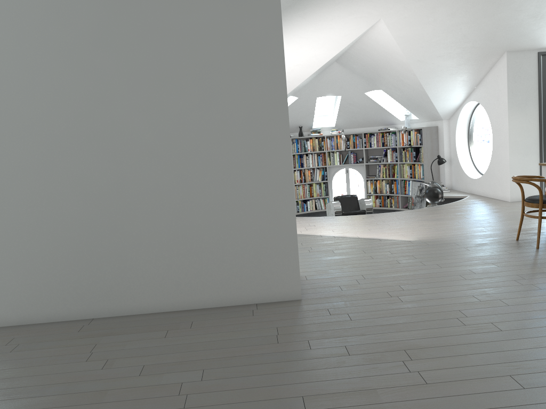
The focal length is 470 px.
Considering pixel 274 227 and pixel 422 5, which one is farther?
pixel 422 5

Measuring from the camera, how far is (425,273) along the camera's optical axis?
425 centimetres

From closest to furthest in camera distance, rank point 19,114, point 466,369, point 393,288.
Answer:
point 466,369 → point 19,114 → point 393,288

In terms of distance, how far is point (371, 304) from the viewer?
3580 mm

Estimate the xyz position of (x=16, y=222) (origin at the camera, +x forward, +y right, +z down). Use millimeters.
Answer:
(3634, -1970, 250)

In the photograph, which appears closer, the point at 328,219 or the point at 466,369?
the point at 466,369

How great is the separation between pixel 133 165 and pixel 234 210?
0.86m

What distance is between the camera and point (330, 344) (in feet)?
9.67

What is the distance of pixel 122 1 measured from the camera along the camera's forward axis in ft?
11.5

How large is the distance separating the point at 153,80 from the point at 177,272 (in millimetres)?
1503

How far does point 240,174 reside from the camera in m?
3.69

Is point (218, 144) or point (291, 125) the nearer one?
point (218, 144)

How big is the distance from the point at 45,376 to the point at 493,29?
23.5ft

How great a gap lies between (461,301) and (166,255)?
2272 millimetres

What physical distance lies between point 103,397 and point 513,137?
7.40 m

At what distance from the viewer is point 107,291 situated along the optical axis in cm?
372

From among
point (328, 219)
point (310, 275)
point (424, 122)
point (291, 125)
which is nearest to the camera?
point (310, 275)

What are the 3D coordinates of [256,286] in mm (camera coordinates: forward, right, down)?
(3786, -135, 774)

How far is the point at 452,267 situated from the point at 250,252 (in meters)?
1.96

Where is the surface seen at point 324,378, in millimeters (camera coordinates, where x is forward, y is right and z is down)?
(2534, 276, 1010)

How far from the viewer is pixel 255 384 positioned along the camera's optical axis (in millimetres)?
2527

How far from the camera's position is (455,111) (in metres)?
9.58

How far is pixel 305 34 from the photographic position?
265 inches
